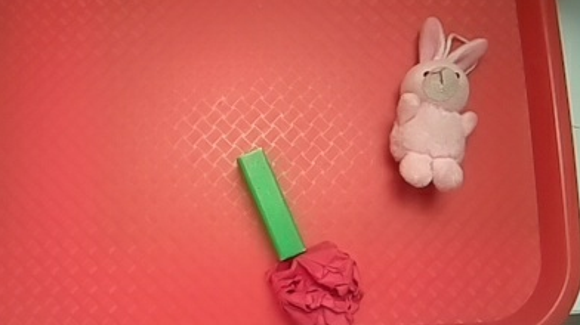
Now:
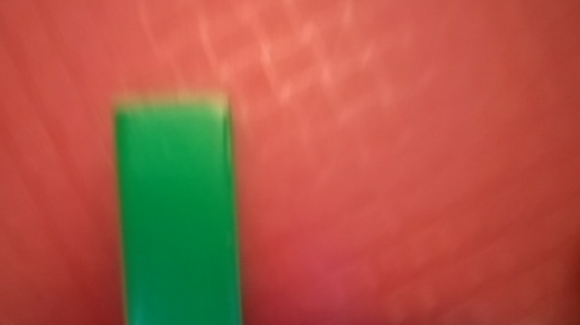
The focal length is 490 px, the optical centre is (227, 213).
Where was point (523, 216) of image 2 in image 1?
[353, 146]
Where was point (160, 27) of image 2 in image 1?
[220, 132]
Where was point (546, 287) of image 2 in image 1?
[371, 165]
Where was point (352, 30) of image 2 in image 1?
[277, 112]
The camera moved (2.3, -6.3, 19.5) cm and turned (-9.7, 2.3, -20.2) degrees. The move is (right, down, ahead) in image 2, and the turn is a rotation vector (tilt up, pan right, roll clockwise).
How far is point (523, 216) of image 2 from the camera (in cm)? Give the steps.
In image 1: (353, 146)
Lens distortion: too large to triangulate
Depth by eye: about 9.6 cm
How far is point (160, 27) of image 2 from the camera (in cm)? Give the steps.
In image 1: (220, 132)
Lens distortion: small
With the camera's turn undone = (220, 132) rotated by (9.7, -2.3, 20.2) degrees = (245, 44)
Parallax in x = 245 - 160 = 85 px
Pixels from centre = 245 - 227 = 18 px
Depth = (focal length * move right - pixels from centre * move ahead) / parallax = (490 * 2.3 - 18 * 19.5) / 85 = (1127 - 351) / 85 = 776 / 85 = 9.1 cm
